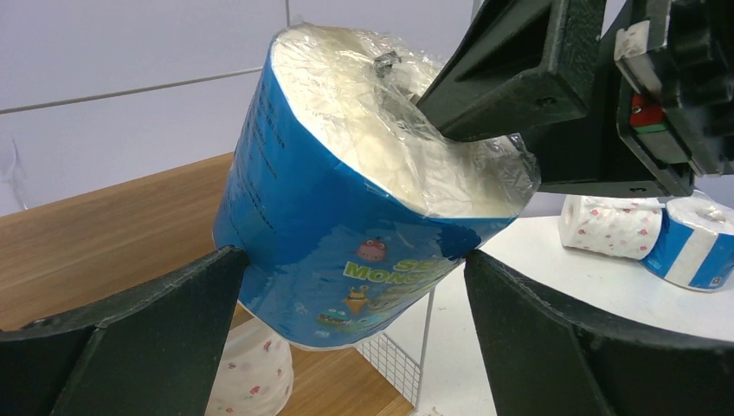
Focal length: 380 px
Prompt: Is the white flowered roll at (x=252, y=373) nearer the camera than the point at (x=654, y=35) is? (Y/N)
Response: N

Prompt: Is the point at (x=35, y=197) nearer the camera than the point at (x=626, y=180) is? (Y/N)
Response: N

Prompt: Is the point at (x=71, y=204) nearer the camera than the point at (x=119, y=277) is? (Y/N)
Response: N

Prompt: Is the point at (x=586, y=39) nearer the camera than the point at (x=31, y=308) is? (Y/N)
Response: Y

